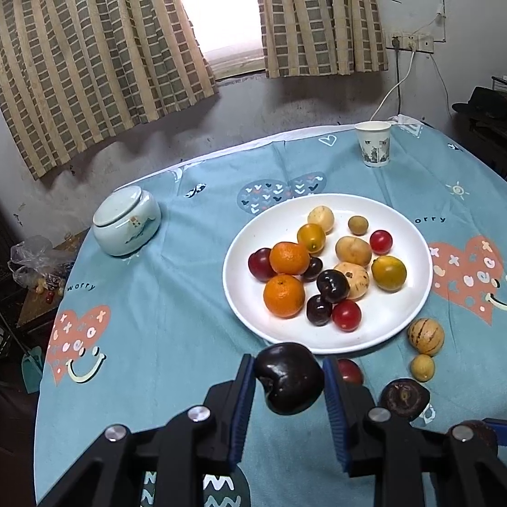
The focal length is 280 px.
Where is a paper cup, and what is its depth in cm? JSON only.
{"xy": [374, 144], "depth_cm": 46.1}
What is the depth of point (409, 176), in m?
0.463
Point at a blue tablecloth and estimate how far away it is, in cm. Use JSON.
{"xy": [160, 297], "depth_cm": 36.8}
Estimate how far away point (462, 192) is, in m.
0.408
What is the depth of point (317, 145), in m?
0.569
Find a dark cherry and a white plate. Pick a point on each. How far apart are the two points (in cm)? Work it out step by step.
Dark cherry: pixel (288, 385), depth ≈ 10.8 cm
White plate: pixel (406, 314), depth ≈ 27.9 cm
Offset across the image ≈ 12.6 cm
Depth offset = 27.9 - 10.8 = 17.1 cm
Straight-line distance = √(offset across the image² + depth offset²) = √(12.6² + 17.1²) = 21.2 cm
